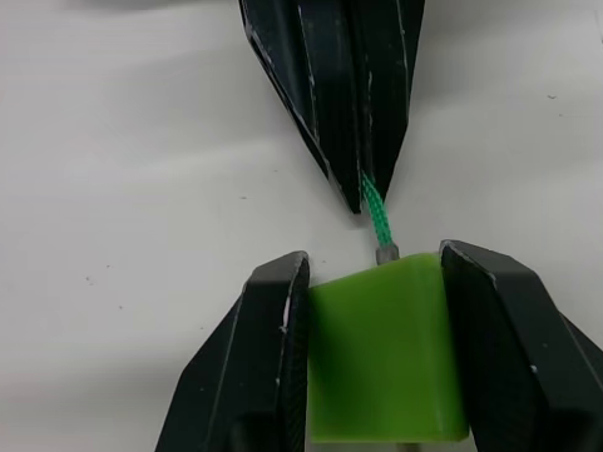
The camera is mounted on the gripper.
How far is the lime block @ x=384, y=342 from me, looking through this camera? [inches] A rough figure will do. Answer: Approx. 3 inches.
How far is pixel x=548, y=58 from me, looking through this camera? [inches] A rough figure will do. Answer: Approx. 5 inches.
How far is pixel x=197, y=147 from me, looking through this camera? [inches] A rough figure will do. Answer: Approx. 5 inches.
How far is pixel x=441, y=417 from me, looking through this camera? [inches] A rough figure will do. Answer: Approx. 3 inches.
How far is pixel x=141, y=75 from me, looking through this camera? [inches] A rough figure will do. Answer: Approx. 5 inches.
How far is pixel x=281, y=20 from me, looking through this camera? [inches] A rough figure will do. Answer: Approx. 3 inches.
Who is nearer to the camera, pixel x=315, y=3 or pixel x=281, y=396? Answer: Pixel x=281, y=396.
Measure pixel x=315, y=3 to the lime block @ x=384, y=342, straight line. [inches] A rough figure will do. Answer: Approx. 2 inches.
